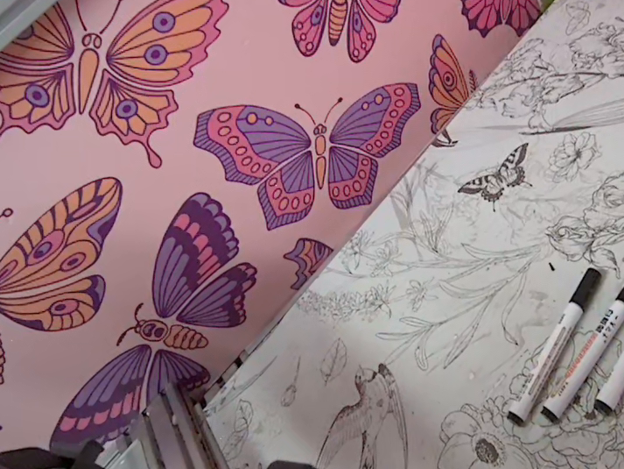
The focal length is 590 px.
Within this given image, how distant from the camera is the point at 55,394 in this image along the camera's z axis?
0.730 metres

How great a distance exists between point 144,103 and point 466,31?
0.421 meters

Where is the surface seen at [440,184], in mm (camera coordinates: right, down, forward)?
(153, -55, 673)

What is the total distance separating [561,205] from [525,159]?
87mm

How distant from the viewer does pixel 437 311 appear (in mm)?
564

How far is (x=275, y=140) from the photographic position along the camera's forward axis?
729 mm

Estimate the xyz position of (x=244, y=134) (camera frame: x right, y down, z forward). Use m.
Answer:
(-0.071, -0.109, 0.712)

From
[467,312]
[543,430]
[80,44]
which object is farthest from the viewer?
[80,44]

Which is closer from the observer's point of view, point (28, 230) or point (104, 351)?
point (28, 230)

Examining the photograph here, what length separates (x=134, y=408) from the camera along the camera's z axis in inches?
30.41

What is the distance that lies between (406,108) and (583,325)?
1.361 ft

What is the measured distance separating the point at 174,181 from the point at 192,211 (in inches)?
1.51

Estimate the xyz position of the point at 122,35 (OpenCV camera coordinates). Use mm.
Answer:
(-182, -187, 637)

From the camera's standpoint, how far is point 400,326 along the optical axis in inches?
23.00

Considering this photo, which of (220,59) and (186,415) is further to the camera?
(186,415)

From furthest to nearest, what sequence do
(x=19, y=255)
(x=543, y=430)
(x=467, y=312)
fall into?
1. (x=19, y=255)
2. (x=467, y=312)
3. (x=543, y=430)

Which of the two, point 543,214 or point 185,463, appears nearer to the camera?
point 543,214

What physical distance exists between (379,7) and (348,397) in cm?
43.9

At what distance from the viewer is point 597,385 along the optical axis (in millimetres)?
415

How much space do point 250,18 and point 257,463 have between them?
0.438m

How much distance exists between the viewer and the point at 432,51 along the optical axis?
774 millimetres

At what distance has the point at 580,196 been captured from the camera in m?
0.528

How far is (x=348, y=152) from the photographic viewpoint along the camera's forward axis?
0.771 meters
